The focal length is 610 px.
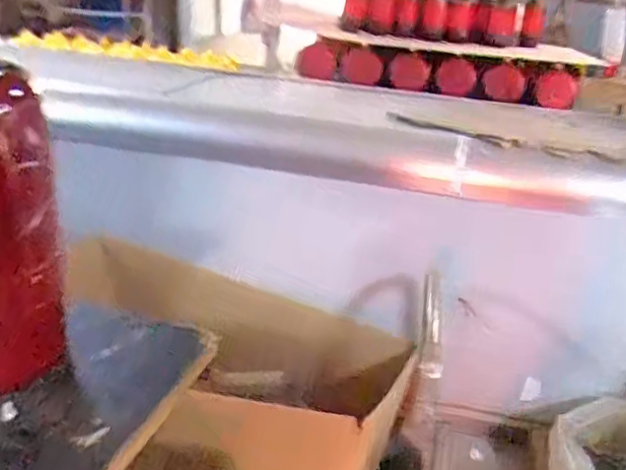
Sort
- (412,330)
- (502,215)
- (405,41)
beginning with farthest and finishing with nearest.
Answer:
(405,41) → (412,330) → (502,215)

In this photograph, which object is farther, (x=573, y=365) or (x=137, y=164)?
(x=137, y=164)

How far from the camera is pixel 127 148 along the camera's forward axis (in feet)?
3.26

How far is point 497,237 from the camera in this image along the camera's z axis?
0.87 metres

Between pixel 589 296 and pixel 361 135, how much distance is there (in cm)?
41.6

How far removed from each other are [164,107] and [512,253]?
0.59 metres

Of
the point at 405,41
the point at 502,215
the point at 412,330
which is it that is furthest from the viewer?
the point at 405,41

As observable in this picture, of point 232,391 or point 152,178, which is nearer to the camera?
point 232,391

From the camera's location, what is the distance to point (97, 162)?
1.03 meters

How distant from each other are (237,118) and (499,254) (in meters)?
0.44

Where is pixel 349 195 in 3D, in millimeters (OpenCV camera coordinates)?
(56, -61, 933)

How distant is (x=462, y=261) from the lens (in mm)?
898

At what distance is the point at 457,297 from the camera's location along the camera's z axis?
0.93 meters

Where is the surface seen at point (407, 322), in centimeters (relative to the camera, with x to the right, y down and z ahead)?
(14.6, 13.5, 93.7)

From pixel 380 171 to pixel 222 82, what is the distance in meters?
0.59

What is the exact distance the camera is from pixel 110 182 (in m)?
1.07

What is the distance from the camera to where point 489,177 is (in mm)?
843

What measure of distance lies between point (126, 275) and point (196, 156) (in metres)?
0.22

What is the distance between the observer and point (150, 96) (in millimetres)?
986

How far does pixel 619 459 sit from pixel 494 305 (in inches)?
10.95

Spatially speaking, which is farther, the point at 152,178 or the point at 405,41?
the point at 405,41

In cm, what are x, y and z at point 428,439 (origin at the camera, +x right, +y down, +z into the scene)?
(17.5, 30.9, 91.5)

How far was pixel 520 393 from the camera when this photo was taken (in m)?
0.94
